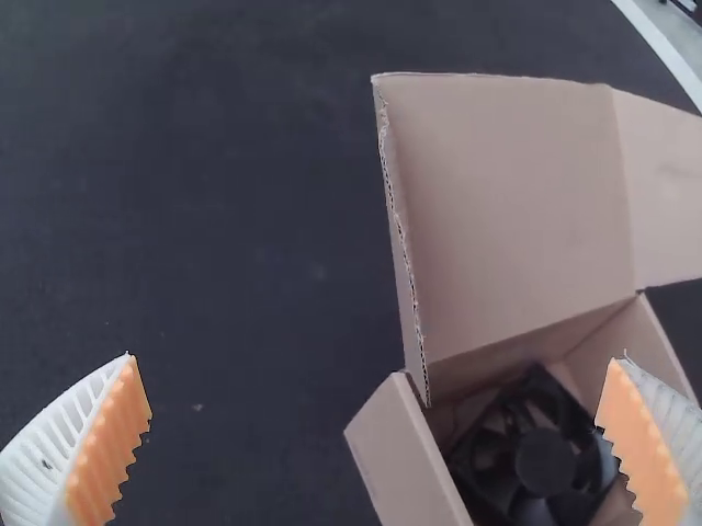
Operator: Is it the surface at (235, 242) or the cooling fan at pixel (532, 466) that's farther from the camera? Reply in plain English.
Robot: Between the cooling fan at pixel (532, 466) and the surface at (235, 242), the one that lies farther from the camera is the surface at (235, 242).
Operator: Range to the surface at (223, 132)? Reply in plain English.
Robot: The camera sees the surface at (223, 132) at a depth of 41.9 cm.
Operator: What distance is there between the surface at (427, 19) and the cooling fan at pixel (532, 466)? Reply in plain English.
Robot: The direct distance between the surface at (427, 19) and the cooling fan at pixel (532, 466) works out to 47.1 cm.
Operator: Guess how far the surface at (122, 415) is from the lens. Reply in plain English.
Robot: The surface at (122, 415) sits 11.0 cm from the camera.
